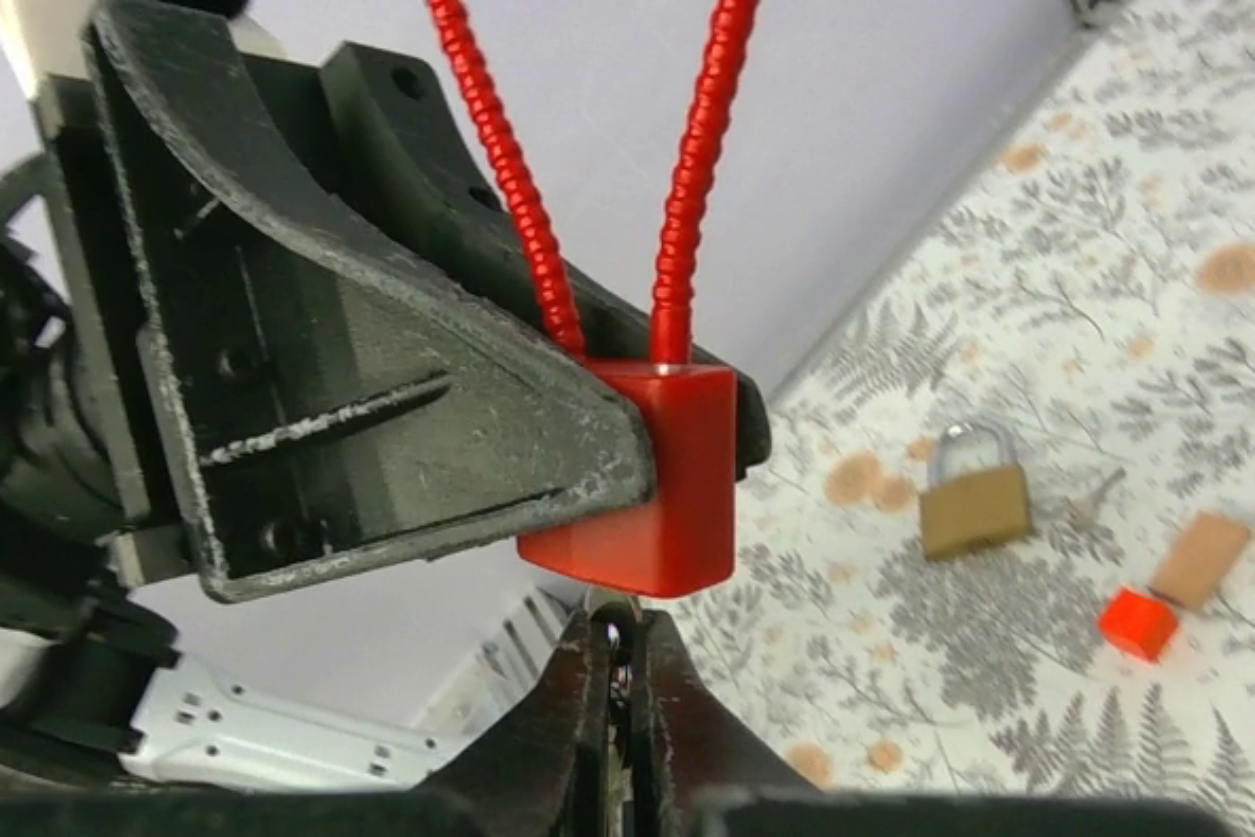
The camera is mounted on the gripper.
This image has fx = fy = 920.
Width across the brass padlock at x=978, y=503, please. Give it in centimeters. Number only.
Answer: 6.3
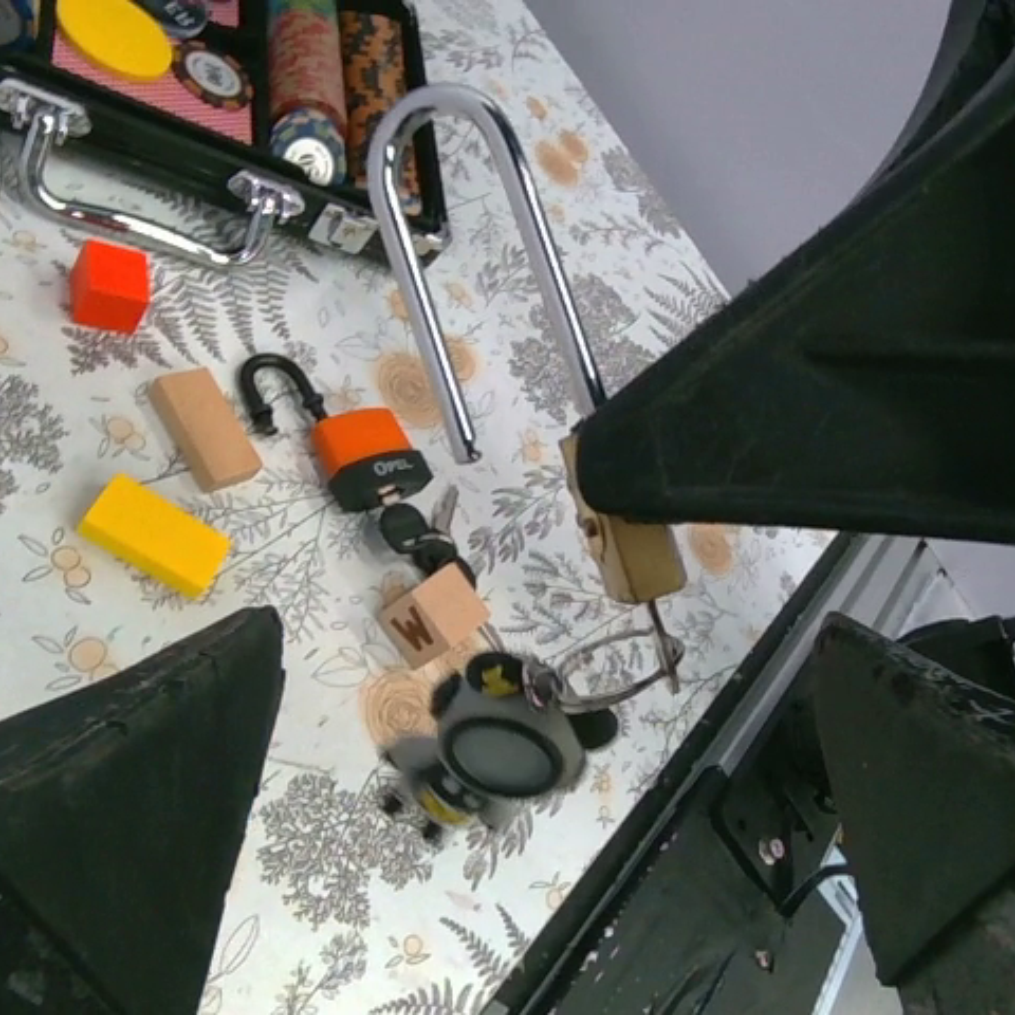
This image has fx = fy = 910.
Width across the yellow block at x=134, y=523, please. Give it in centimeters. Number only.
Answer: 2.7
